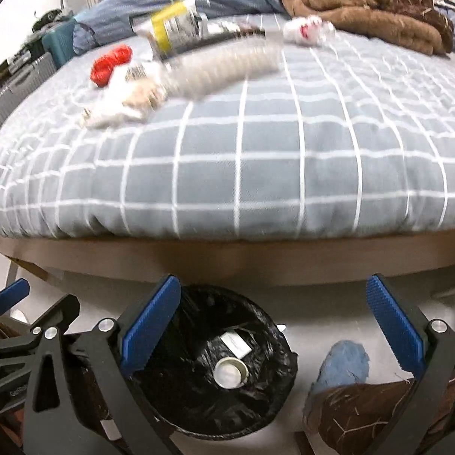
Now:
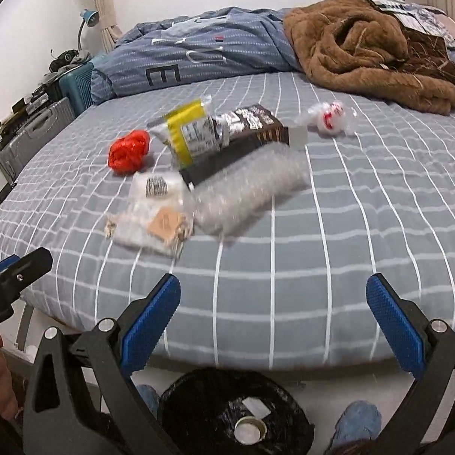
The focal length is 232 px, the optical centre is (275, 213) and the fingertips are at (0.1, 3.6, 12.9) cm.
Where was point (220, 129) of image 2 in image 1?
[200, 22]
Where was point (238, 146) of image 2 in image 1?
[215, 40]
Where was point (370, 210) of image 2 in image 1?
[343, 87]
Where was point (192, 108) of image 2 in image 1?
[175, 8]
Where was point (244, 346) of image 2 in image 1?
[207, 196]
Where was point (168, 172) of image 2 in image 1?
[148, 63]
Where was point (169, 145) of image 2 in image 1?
[151, 38]
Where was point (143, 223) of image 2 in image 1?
[119, 100]
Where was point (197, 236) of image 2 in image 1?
[169, 102]
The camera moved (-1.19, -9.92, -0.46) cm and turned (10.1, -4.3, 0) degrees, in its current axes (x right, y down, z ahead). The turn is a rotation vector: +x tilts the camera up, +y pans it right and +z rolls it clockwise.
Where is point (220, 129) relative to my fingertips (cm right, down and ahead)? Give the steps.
Same point in image 1: (200, 22)
Lens distortion: too large to triangulate
Depth ≈ 25.4 cm
Right of the camera ≈ -6.4 cm
Down from the camera ≈ -9.9 cm
From the fingertips = (right, down, depth) - fingertips = (-6.4, -9.9, 25.4) - (0.1, 3.6, 12.9) = (-6.5, -13.5, 12.5) cm
Between the fingers? no
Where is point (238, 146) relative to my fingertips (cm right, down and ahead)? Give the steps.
Same point in image 1: (215, 40)
Lens distortion: too large to triangulate
Depth ≈ 28.0 cm
Right of the camera ≈ -4.7 cm
Down from the camera ≈ -8.4 cm
From the fingertips = (right, down, depth) - fingertips = (-4.7, -8.4, 28.0) - (0.1, 3.6, 12.9) = (-4.8, -12.0, 15.1) cm
Between the fingers? no
